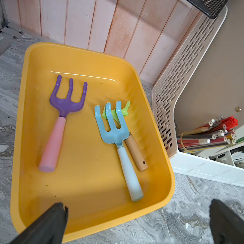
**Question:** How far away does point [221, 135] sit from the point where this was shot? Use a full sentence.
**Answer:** Along the camera's viewing axis, point [221, 135] is 20.1 centimetres out.

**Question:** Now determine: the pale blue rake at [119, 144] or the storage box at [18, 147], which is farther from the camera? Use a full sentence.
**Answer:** Ranking the pale blue rake at [119, 144] and the storage box at [18, 147] by depth, the farther comes out as the pale blue rake.

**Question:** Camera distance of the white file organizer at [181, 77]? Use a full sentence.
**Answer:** As far as I can tell, the white file organizer at [181, 77] is 34.3 centimetres from the camera.

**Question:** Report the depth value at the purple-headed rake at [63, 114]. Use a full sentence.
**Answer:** The image puts the purple-headed rake at [63, 114] at a depth of 32.6 centimetres.

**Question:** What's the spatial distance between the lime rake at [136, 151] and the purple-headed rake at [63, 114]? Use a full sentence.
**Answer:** The lime rake at [136, 151] and the purple-headed rake at [63, 114] are 17.0 centimetres apart.

